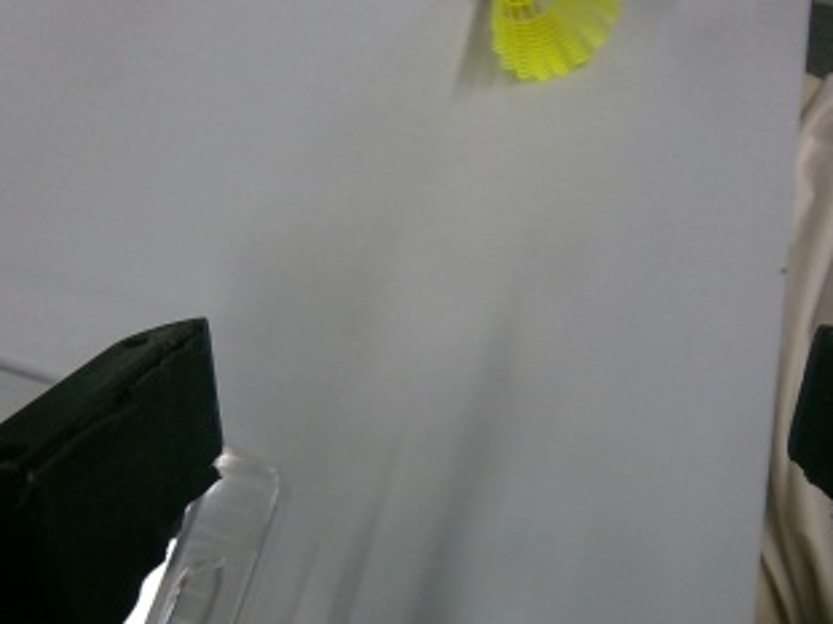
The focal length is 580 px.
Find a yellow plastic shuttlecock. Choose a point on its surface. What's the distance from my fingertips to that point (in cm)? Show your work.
Where the fingertips would meet: pixel (499, 360), depth ≈ 11.4 cm
Yellow plastic shuttlecock: pixel (550, 33), depth ≈ 28.8 cm
Forward = object depth - fingertip depth = 28.8 - 11.4 = 17.4 cm
Right of the fingertips ≈ 4.0 cm
Down from the fingertips ≈ -15.1 cm
Total distance = √(forward² + right² + down²) = √(17.4² + 4.0² + (-15.1)²) = 23.4 cm
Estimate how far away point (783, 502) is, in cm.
23.9
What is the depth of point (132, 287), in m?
0.25
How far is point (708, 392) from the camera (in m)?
0.24
